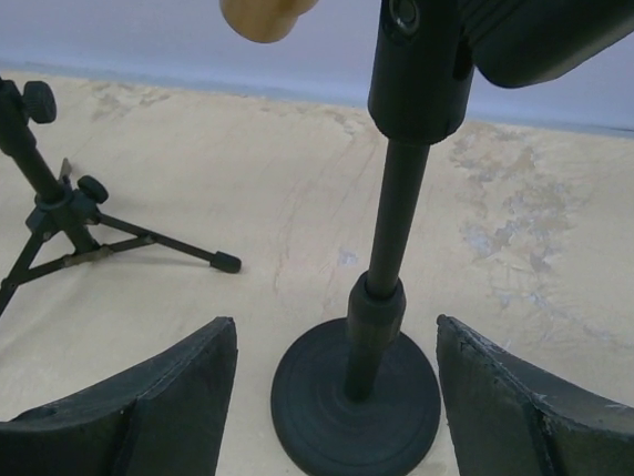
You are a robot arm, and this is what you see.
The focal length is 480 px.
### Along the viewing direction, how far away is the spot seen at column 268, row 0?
5.4 inches

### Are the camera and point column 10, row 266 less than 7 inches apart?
no

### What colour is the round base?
Black

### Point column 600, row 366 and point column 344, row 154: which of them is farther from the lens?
point column 344, row 154

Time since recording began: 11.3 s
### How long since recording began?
It has been 11.3 s since recording began.

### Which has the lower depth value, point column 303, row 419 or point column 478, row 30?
point column 478, row 30

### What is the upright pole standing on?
A round, flat base

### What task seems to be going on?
Handling or adjusting a stand

